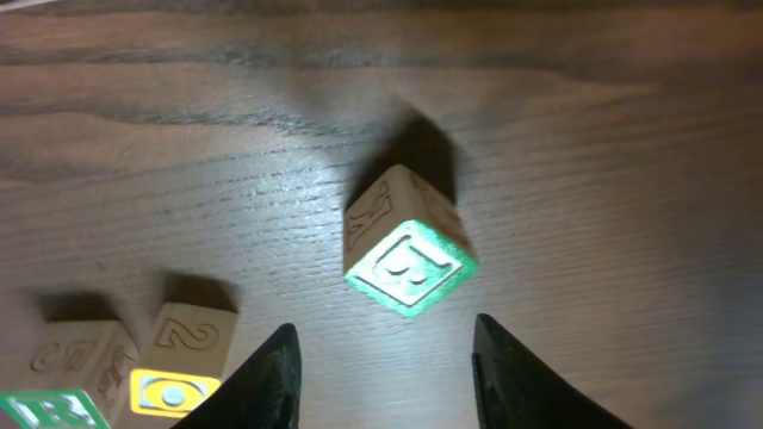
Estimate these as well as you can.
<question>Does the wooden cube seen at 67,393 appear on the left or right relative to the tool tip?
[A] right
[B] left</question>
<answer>[B]</answer>
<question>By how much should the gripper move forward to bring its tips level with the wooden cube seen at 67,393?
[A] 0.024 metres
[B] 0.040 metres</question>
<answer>[A]</answer>
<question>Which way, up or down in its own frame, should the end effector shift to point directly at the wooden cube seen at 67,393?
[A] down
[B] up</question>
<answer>[A]</answer>
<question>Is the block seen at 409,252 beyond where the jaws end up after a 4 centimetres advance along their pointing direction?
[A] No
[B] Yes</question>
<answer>[A]</answer>
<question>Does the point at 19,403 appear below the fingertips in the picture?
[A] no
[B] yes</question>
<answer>[B]</answer>
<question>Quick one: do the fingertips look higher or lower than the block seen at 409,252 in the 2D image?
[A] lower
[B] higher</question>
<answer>[A]</answer>
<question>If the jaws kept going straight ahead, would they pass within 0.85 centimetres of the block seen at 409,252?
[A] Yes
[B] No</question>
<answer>[B]</answer>
